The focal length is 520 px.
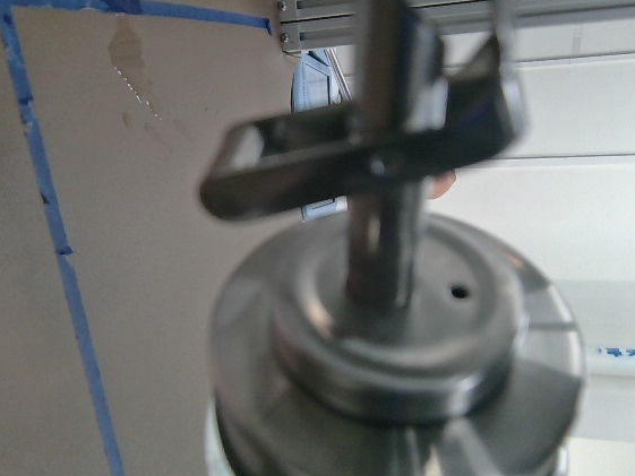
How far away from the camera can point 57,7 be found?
0.891 ft

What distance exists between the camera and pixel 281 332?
0.12 metres

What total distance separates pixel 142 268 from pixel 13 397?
0.12 m

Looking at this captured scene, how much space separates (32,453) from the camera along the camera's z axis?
260 mm

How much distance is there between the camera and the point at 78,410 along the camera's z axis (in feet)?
0.95

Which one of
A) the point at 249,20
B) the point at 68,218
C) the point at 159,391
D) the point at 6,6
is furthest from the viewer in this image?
the point at 249,20

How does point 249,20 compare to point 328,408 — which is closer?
point 328,408

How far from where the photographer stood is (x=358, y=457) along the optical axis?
0.348 feet

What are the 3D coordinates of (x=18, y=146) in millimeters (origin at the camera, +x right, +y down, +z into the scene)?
(-143, -44, 250)

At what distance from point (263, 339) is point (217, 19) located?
0.39 metres

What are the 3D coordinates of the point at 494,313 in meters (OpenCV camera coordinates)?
(0.041, 0.017, 0.120)

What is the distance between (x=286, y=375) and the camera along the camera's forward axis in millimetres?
118

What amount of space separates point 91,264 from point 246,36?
0.30 meters

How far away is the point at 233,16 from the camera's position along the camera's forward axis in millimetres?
474

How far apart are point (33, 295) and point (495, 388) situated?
0.23 metres

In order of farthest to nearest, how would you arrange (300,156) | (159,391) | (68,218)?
(159,391) > (68,218) > (300,156)

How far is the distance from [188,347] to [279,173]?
32.7 centimetres

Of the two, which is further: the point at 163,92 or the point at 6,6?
the point at 163,92

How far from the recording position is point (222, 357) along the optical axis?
12.2 cm

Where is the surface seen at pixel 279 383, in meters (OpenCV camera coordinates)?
(-0.009, 0.033, 0.117)

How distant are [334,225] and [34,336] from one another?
0.639ft

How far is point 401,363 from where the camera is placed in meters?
0.11

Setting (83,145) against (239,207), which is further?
(83,145)
